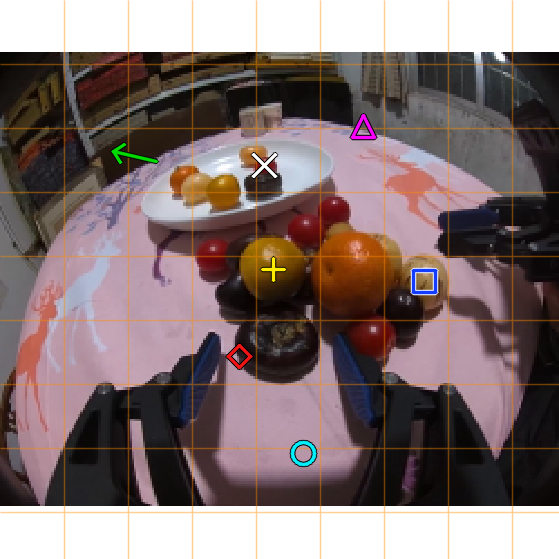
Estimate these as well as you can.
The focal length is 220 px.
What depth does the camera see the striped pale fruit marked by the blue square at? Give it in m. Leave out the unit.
0.12

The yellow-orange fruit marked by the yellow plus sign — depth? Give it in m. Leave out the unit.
0.11

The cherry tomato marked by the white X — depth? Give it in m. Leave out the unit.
0.26

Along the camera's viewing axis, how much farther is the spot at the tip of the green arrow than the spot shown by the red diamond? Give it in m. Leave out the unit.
0.74

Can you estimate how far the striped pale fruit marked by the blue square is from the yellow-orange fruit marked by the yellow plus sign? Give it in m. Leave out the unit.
0.10

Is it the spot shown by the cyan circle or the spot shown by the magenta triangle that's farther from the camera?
spot shown by the magenta triangle

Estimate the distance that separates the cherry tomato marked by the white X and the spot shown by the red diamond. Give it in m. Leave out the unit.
0.24

